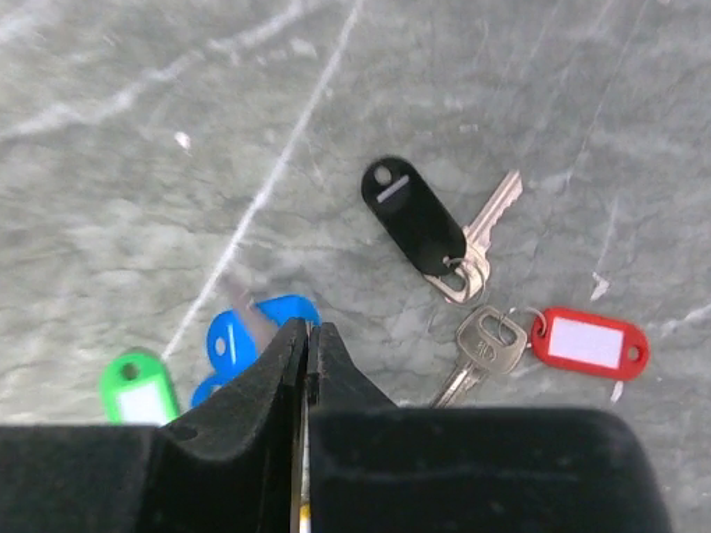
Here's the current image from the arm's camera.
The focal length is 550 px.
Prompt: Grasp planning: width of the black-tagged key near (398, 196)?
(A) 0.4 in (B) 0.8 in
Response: B

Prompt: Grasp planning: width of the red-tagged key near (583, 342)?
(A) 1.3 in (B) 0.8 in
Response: B

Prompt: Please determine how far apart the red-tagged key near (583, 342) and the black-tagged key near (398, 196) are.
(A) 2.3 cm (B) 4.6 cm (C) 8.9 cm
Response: C

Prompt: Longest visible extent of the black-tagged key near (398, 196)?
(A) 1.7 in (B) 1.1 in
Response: A

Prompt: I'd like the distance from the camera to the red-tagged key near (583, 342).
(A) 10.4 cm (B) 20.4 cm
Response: B

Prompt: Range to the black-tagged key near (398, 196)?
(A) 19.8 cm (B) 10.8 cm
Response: A

